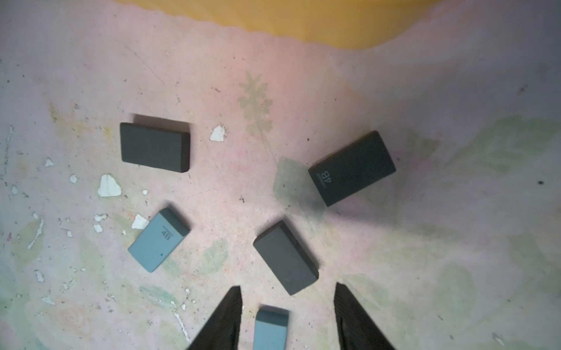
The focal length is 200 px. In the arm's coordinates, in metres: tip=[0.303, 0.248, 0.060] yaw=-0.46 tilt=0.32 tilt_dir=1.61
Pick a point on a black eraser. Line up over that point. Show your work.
Black eraser: at (285, 261)
Where the gripper would land: (292, 251)
Gap right in the image ~ -0.004 m
Gap up in the image ~ -0.008 m
Image right, in the arm's axes = (cos(yaw), sin(yaw)) = (cos(-0.46), sin(-0.46)) = (0.896, -0.444)
Image up, in the arm's axes = (-sin(yaw), cos(yaw)) = (0.444, 0.896)
Move = gap right * image right + gap up * image up = -0.004 * (0.896, -0.444) + (-0.008) * (0.444, 0.896) = (-0.007, -0.005) m
Goal = tip + move = (0.303, 0.248) + (-0.007, -0.005) = (0.296, 0.243) m
Distance to move = sqrt((-0.007)**2 + (-0.005)**2) = 0.009 m
Already lined up (within 0.02 m)? 0.009 < 0.02, so yes
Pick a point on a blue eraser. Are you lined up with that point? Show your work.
Blue eraser: at (271, 328)
Where the gripper would land: (292, 251)
Gap right in the image ~ -0.015 m
Gap up in the image ~ -0.061 m
Image right, in the arm's axes = (cos(yaw), sin(yaw)) = (cos(-0.46), sin(-0.46)) = (0.896, -0.444)
Image up, in the arm's axes = (-sin(yaw), cos(yaw)) = (0.444, 0.896)
Move = gap right * image right + gap up * image up = -0.015 * (0.896, -0.444) + (-0.061) * (0.444, 0.896) = (-0.041, -0.048) m
Goal = tip + move = (0.303, 0.248) + (-0.041, -0.048) = (0.262, 0.200) m
Distance to move = sqrt((-0.041)**2 + (-0.048)**2) = 0.063 m
Lined up (within 0.02 m)? 0.063 >= 0.02, so no
